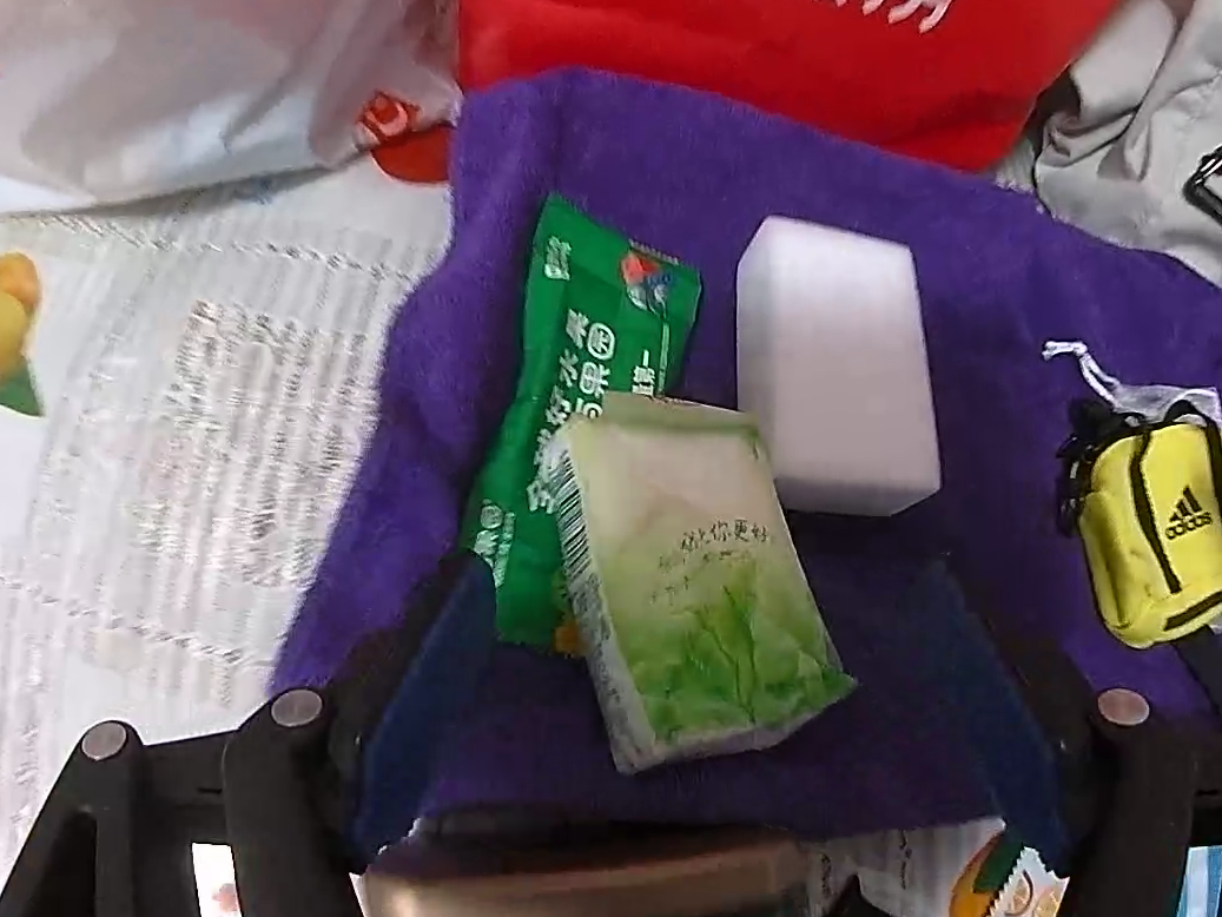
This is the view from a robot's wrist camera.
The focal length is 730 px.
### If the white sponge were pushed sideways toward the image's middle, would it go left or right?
left

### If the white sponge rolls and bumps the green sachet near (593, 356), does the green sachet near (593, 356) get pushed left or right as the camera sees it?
left

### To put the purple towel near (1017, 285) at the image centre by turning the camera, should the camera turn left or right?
right

